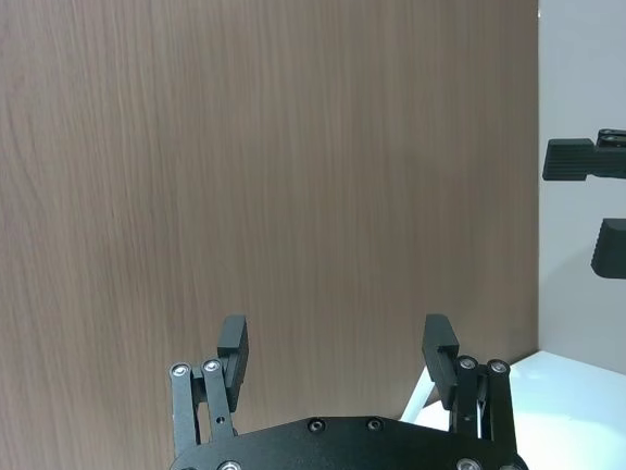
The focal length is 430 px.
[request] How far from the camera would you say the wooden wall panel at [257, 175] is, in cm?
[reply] About 41.3 cm.
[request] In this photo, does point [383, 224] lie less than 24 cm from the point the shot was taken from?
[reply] no
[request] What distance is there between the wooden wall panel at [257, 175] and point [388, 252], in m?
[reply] ~0.192 m
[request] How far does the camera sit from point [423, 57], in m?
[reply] The camera is 0.514 m from point [423, 57].
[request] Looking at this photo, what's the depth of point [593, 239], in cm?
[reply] Close to 61.9 cm.
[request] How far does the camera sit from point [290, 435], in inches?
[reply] 5.1 in, roughly.
